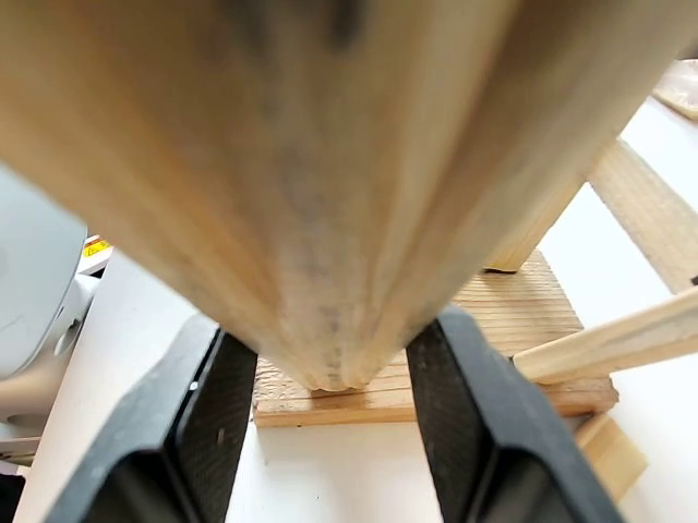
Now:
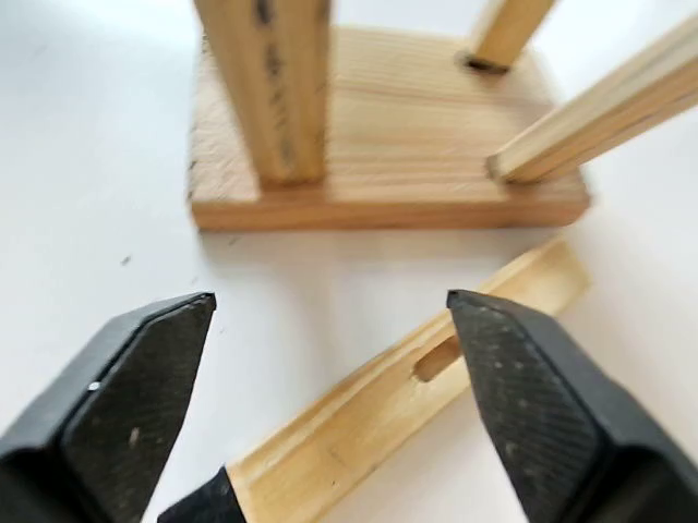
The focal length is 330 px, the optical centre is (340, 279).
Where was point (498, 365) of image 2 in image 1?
on the gripper
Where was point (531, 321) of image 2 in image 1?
on the gripper
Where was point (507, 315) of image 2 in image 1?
on the gripper
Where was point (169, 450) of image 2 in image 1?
on the gripper
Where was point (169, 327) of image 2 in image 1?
on the gripper
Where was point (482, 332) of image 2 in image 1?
on the gripper
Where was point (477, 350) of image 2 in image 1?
on the gripper
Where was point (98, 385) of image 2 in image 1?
on the gripper
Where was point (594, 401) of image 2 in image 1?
on the gripper
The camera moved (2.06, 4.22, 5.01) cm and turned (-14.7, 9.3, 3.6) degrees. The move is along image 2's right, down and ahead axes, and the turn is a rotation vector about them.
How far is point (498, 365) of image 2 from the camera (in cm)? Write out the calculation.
Same point in image 1: it moves with the camera, so can't triangulate
Estimated depth ≈ 7.3 cm
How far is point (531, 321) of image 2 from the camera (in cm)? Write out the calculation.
Same point in image 1: it moves with the camera, so can't triangulate
Estimated depth ≈ 6.9 cm
